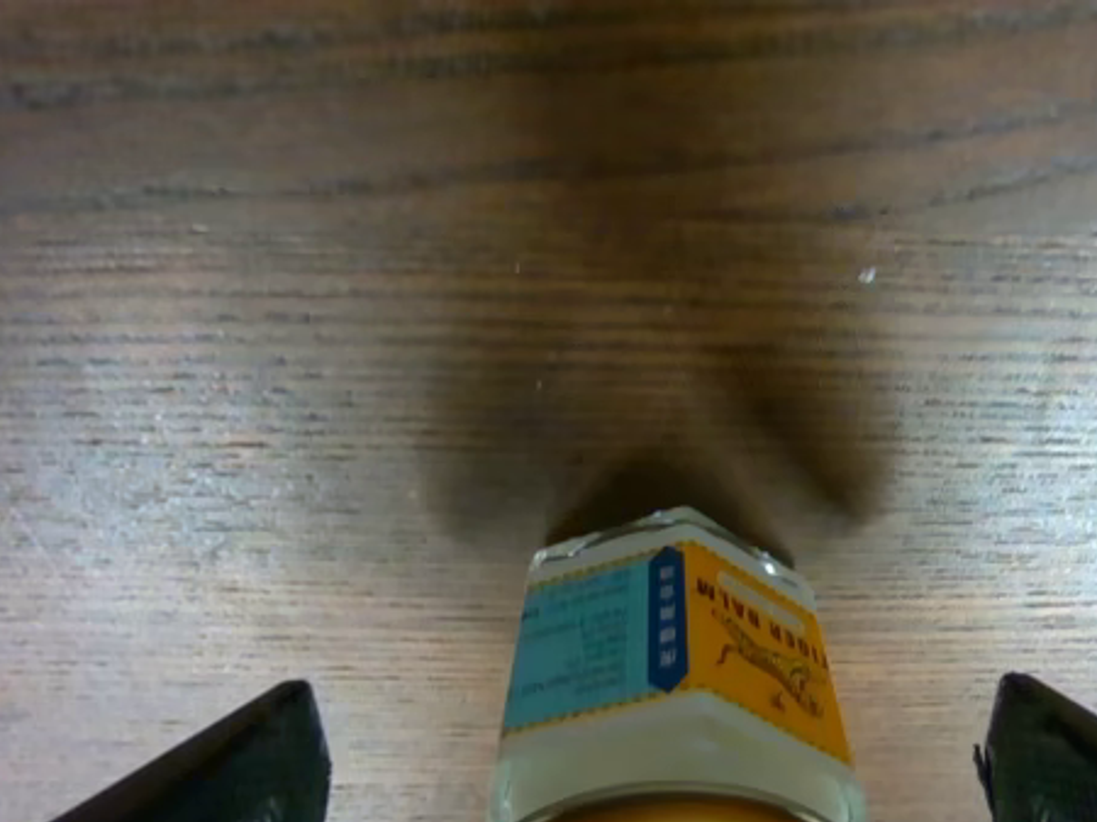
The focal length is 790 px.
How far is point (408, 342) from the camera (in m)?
0.09
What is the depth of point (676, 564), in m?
0.10
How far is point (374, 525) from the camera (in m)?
0.11
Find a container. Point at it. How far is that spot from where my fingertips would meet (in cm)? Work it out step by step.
Where the fingertips would meet: pixel (655, 721), depth ~ 9.5 cm
Container: pixel (674, 730), depth ~ 7.6 cm
Ahead = object depth - fingertip depth = 7.6 - 9.5 = -1.9 cm
Right of the fingertips ~ 0.2 cm
Down from the fingertips ~ -0.6 cm
Straight-line distance = sqrt(ahead**2 + right**2 + down**2) = sqrt((-1.9)**2 + 0.2**2 + (-0.6)**2) = 2.0 cm
